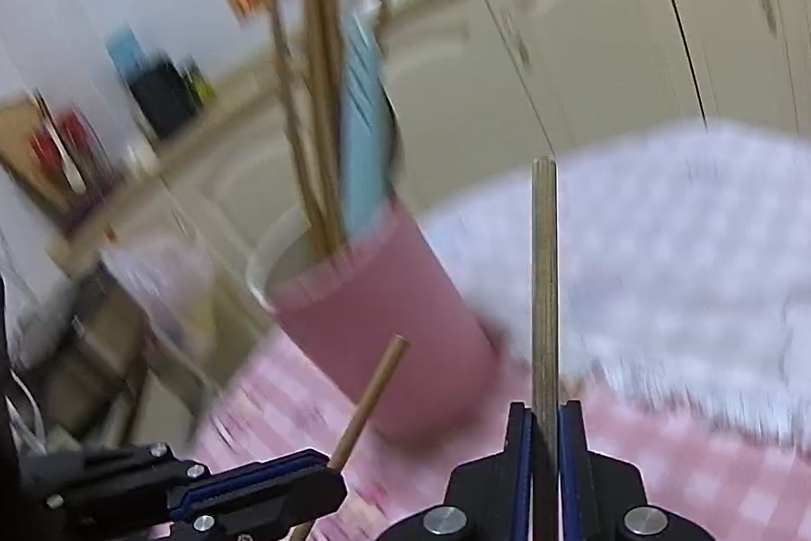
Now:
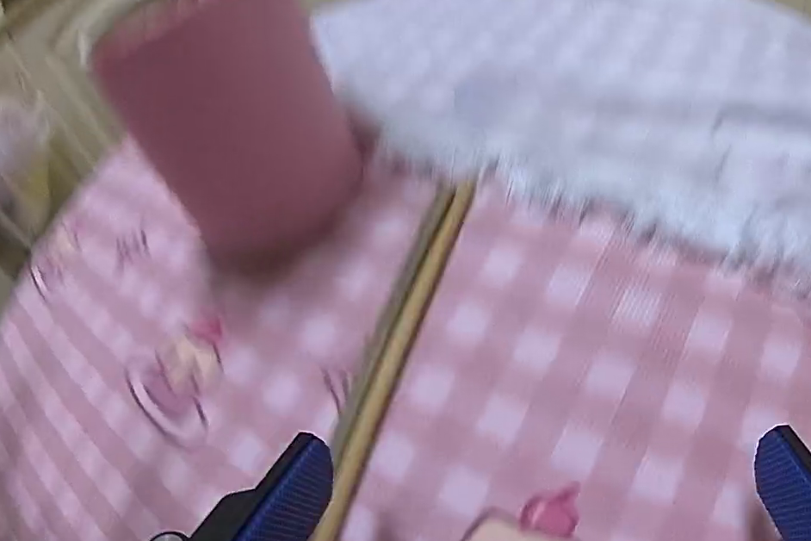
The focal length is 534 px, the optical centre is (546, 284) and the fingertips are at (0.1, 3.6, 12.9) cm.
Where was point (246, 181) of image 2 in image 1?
[399, 389]
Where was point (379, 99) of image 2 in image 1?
[505, 302]
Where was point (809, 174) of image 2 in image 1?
out of view
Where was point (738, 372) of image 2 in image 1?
[779, 539]
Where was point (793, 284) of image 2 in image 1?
out of view
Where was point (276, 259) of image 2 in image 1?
[426, 440]
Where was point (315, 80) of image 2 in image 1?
[446, 311]
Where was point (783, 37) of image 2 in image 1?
out of view
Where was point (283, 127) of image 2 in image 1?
[424, 351]
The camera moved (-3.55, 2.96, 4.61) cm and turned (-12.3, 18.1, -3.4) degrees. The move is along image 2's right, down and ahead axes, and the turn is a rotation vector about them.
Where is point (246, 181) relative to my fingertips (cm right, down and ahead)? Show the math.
Same point in image 1: (399, 389)
Lens distortion: too large to triangulate
Estimated depth ≈ 16.2 cm
Right of the camera ≈ -10.4 cm
Down from the camera ≈ -3.6 cm
Offset = (right, down, depth) − fingertips = (-10.4, -3.6, 16.2) − (0.1, 3.6, 12.9) = (-10.5, -7.2, 3.3) cm
Between the fingers? no
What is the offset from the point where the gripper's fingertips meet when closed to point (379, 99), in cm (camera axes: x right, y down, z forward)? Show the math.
Same point in image 1: (505, 302)
Lens distortion: too large to triangulate
Estimated depth ≈ 23.8 cm
Right of the camera ≈ -8.1 cm
Down from the camera ≈ -8.9 cm
Offset = (right, down, depth) − fingertips = (-8.1, -8.9, 23.8) − (0.1, 3.6, 12.9) = (-8.2, -12.5, 10.9) cm
Between the fingers? no
